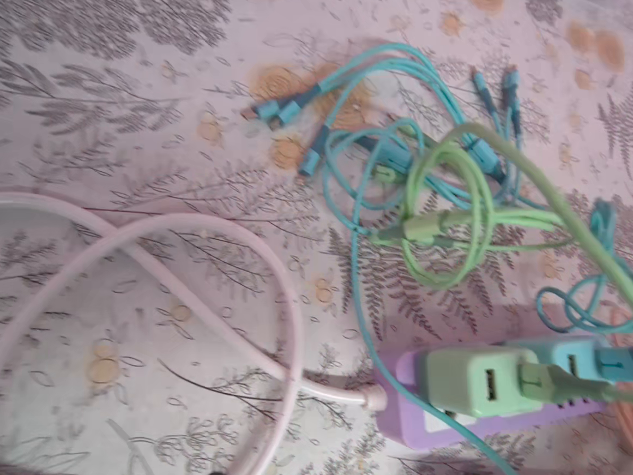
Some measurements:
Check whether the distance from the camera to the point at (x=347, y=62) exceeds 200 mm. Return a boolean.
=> true
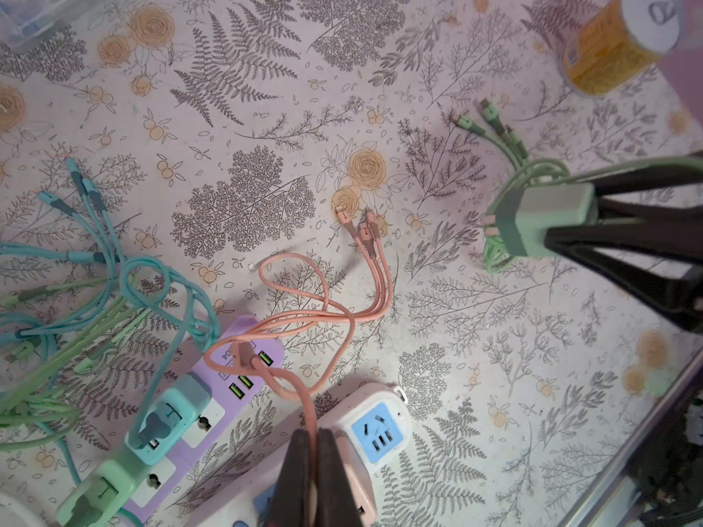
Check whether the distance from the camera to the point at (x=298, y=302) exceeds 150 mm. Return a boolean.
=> true
